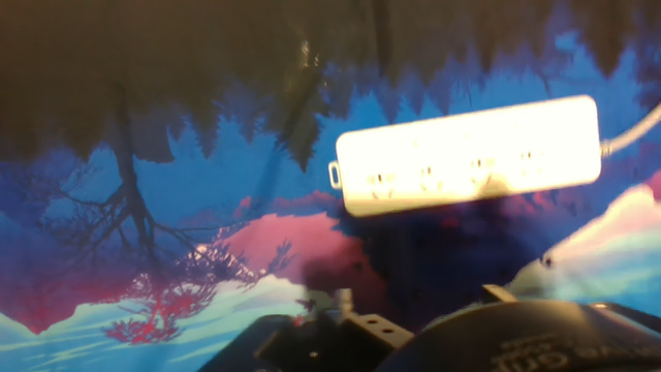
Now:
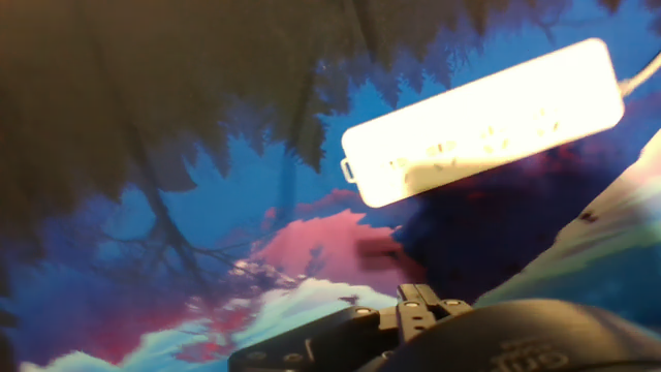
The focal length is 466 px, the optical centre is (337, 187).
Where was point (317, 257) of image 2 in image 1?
[283, 255]
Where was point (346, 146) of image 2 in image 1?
[339, 150]
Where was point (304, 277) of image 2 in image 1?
[264, 273]
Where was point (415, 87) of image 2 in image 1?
[415, 107]
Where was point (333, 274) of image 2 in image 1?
[294, 275]
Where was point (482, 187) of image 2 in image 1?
[458, 216]
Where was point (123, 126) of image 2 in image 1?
[109, 81]
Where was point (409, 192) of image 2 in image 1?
[390, 208]
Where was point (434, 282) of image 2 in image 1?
[393, 299]
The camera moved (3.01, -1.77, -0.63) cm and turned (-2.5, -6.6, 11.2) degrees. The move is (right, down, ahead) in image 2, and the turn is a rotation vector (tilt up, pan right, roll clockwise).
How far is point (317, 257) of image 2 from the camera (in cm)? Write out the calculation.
In image 1: (283, 255)
Lens distortion: small
With the camera's turn undone = (283, 255) rotated by (2.5, 6.6, -11.2) degrees = (349, 238)
Disparity in x = 349 - 317 = 32 px
Pixels from centre = 349 - 337 = 12 px
Depth = (focal length · move right - pixels from centre · move ahead) / disparity = (466 · 3.01 - 12 · (-0.63)) / 32 = (1402.66 - (-7.56)) / 32 = 1410.22 / 32 = 44.1 cm
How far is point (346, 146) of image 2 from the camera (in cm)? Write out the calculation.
In image 1: (339, 150)
Lens distortion: small
With the camera's turn undone = (339, 150) rotated by (2.5, 6.6, -11.2) degrees = (383, 124)
Disparity in x = 383 - 346 = 37 px
Pixels from centre = 383 - 337 = 46 px
Depth = (focal length · move right - pixels from centre · move ahead) / disparity = (466 · 3.01 - 46 · (-0.63)) / 37 = (1402.66 - (-28.98)) / 37 = 1431.64 / 37 = 38.7 cm
